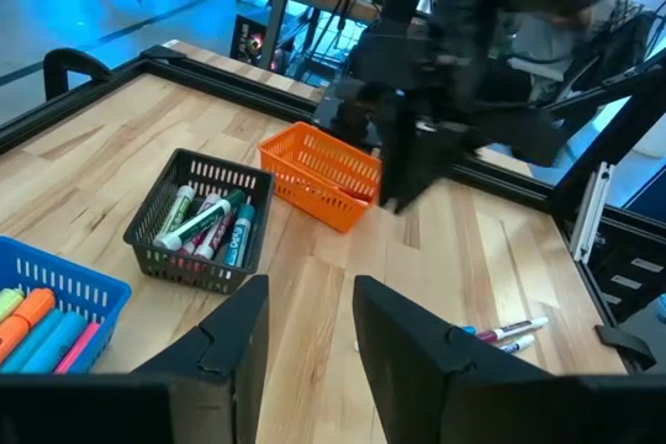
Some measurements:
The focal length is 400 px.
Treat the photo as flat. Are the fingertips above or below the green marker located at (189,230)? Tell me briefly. The fingertips appear below the green marker located at (189,230) in the photo.
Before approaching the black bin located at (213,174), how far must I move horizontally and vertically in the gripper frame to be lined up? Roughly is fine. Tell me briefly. Move the gripper 83 mm left and 43 mm down.
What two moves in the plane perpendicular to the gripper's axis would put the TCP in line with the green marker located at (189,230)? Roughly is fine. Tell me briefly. Go 94 mm left and 77 mm down.
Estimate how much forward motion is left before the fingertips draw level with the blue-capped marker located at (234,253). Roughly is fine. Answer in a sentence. The blue-capped marker located at (234,253) lies ahead of the gripper tips, along the gripper axis, by 259 mm.
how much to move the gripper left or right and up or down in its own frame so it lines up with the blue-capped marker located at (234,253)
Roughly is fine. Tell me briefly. It's 53 mm left and 102 mm down.
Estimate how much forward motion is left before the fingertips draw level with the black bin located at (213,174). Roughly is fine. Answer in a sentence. The black bin lies ahead of the gripper tips, along the gripper axis, by 343 mm.
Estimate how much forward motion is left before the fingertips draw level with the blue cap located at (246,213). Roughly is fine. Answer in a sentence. The blue cap located at (246,213) lies ahead of the gripper tips, along the gripper axis, by 314 mm.
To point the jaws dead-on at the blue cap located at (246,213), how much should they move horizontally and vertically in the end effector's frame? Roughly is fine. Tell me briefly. The gripper should go 45 mm left and 80 mm down.
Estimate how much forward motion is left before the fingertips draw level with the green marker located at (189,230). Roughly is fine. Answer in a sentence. The green marker located at (189,230) lies ahead of the gripper tips, along the gripper axis, by 257 mm.
